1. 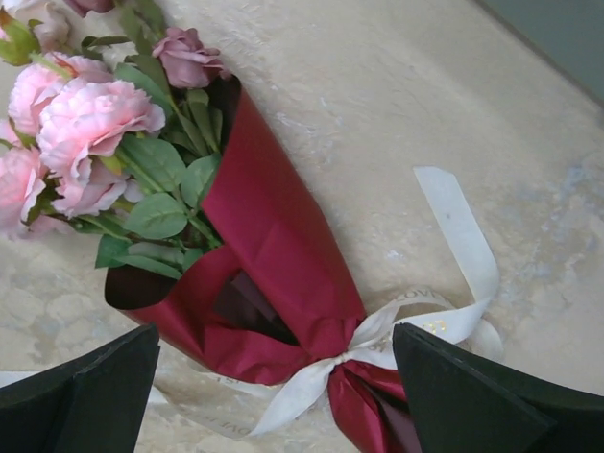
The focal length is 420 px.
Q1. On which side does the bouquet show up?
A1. left

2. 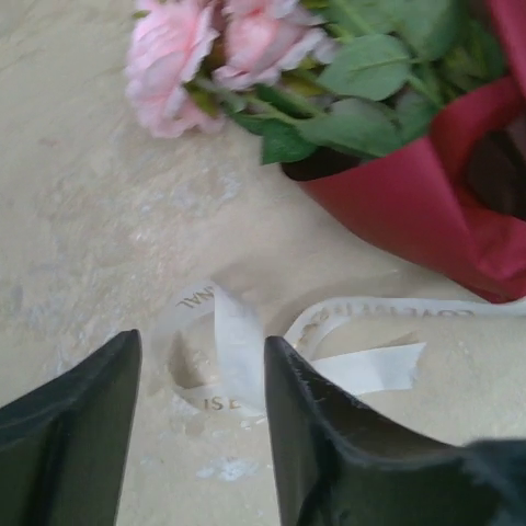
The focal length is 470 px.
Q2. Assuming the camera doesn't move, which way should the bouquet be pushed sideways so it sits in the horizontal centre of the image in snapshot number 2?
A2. left

